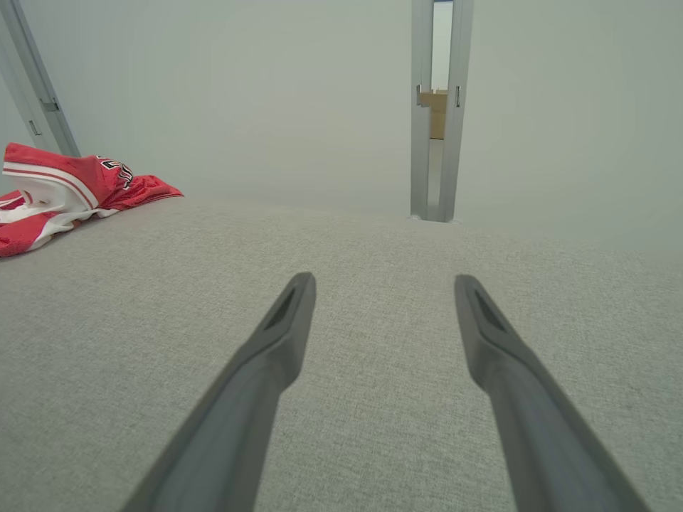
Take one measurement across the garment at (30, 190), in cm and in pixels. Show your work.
Physical span ≈ 12.9 cm
Endpoints: (13, 143), (49, 240)
Span in pixels = √((49 − 13)² + (240 − 143)²) = 103 px
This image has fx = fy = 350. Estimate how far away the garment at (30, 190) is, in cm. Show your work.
Distance = focal length × physical span / span in pixels = 350 × 12.9 / 103 = 43.8 cm
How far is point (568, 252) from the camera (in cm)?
37.1
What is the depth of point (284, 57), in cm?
69.5
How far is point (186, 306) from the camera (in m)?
0.305
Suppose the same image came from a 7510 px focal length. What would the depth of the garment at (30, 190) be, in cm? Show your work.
Distance = focal length × physical span / span in pixels = 7510 × 12.9 / 103 = 940.6 cm
